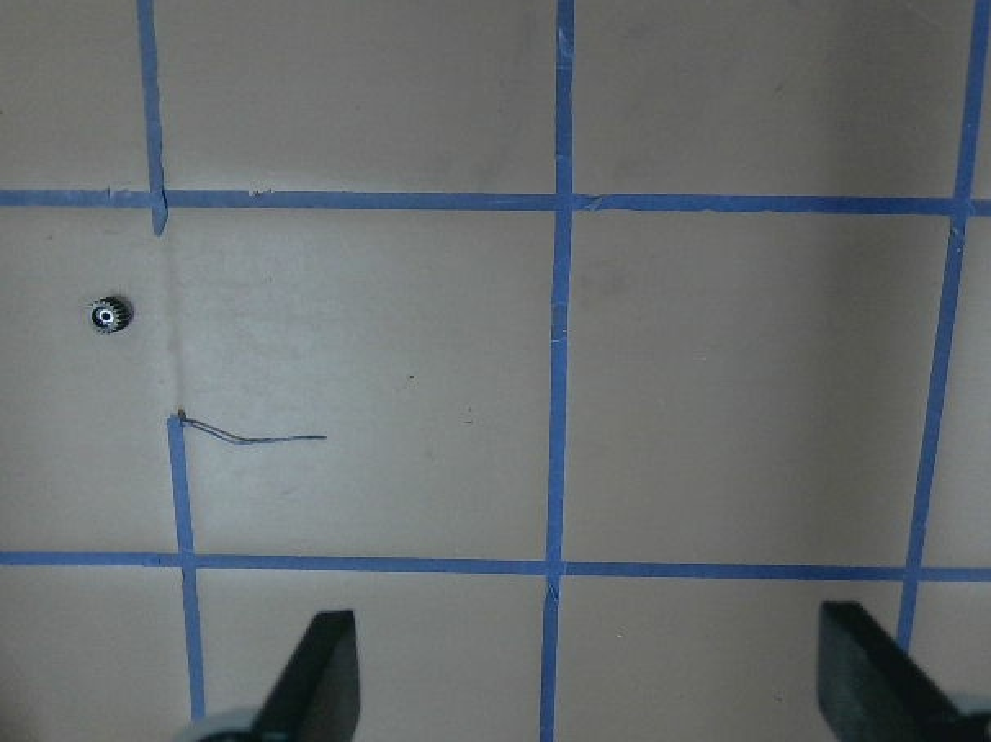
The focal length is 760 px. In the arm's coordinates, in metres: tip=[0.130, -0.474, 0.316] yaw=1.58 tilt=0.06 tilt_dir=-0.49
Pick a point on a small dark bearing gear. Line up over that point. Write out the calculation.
Small dark bearing gear: at (110, 312)
Spot straight below the gripper: (561, 368)
Offset right in the picture ≈ -0.280 m
Offset up in the picture ≈ 0.041 m
Picture right, in the arm's axes = (cos(yaw), sin(yaw)) = (cos(1.58), sin(1.58)) = (-0.009, 1.000)
Picture up, in the arm's axes = (-sin(yaw), cos(yaw)) = (-1.000, -0.009)
Move = offset right × picture right + offset up × picture up = -0.280 × (-0.009, 1.000) + 0.041 × (-1.000, -0.009) = (-0.038, -0.280) m
Target = tip + move = (0.130, -0.474) + (-0.038, -0.280) = (0.092, -0.754) m
Length of the move = √((-0.038)² + (-0.280)²) = 0.283 m
Already lined up (within 0.02 m)? 0.283 ≥ 0.02, so no
